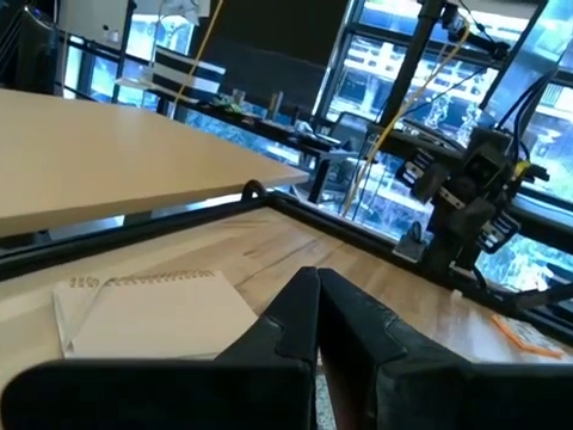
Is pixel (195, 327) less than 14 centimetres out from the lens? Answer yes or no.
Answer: no
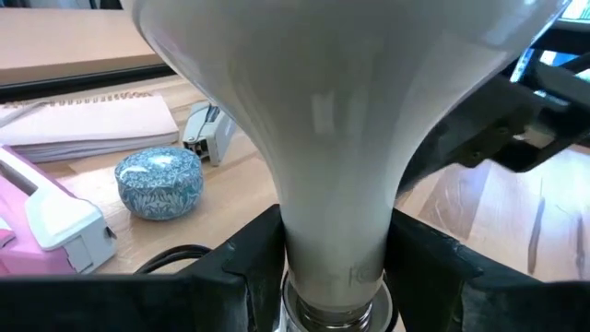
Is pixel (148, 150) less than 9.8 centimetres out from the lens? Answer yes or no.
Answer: no
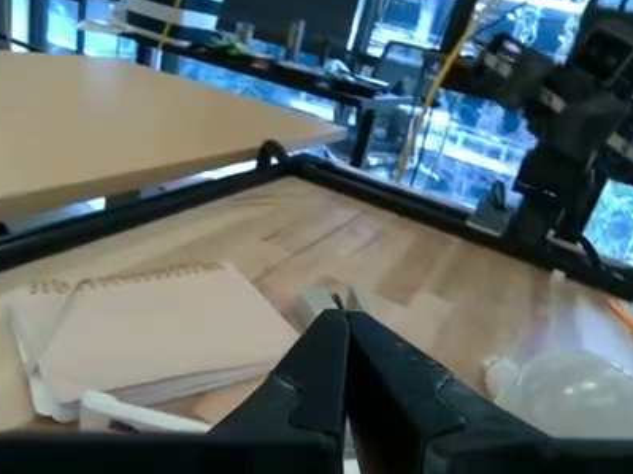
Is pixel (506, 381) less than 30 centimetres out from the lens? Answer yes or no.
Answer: no
